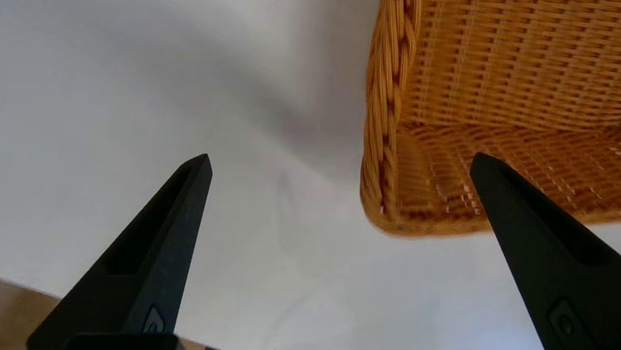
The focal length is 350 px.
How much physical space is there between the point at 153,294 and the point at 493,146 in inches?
9.42

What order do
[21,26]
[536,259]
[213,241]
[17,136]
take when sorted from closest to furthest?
[536,259]
[21,26]
[17,136]
[213,241]

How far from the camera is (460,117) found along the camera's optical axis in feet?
0.82

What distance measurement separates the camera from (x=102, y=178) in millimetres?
226

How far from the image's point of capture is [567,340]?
7.4 centimetres

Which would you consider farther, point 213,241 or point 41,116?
point 213,241

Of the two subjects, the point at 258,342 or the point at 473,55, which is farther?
the point at 258,342

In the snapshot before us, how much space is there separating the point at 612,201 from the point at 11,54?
0.37m

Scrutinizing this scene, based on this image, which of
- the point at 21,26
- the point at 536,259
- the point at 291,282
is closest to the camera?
the point at 536,259

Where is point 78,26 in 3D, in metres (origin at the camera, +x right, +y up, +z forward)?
(-0.124, 0.079, 0.188)

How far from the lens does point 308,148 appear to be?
0.25 metres

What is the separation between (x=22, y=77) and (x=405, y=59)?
0.665 ft

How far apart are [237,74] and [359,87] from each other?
8.1 cm

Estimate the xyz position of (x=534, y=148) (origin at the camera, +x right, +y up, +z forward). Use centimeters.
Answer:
(16.6, 2.0, 25.0)

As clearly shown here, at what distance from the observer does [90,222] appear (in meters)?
0.24

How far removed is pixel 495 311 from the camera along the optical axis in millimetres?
391

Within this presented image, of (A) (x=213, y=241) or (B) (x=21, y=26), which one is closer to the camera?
(B) (x=21, y=26)

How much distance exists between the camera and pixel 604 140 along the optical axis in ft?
0.88

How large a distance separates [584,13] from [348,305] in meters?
0.30

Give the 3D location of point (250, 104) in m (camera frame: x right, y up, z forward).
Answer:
(-0.039, 0.045, 0.226)

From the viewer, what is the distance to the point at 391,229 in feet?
0.58

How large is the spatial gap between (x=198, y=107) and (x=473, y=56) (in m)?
0.19

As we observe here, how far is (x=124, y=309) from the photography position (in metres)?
0.07
